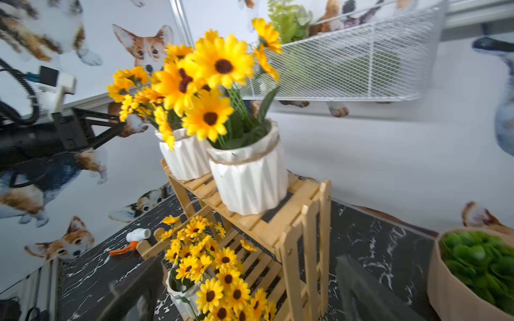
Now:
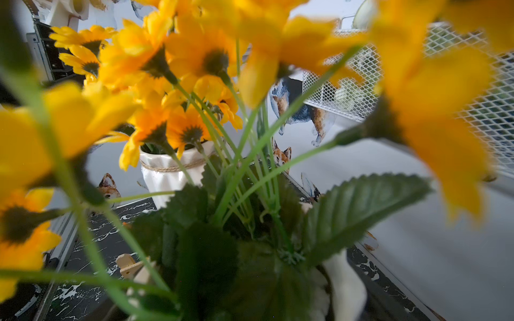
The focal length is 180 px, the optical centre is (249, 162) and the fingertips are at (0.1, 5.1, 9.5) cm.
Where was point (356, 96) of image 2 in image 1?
[272, 86]
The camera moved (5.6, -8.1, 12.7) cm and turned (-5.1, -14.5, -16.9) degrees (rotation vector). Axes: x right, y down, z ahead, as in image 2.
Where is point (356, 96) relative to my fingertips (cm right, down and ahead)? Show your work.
Match in image 1: (272, 86)
Lens distortion: small, but non-square pixels can throw off triangulation
Depth ≈ 25.5 cm
Right of the camera ≈ 15.2 cm
Down from the camera ≈ -8.7 cm
From the fingertips = (right, down, depth) - fingertips = (15.2, -8.7, 25.5) - (0.1, 5.1, 9.5) = (15.1, -13.8, 16.0) cm
If I closed now, would that point be between the fingertips? no
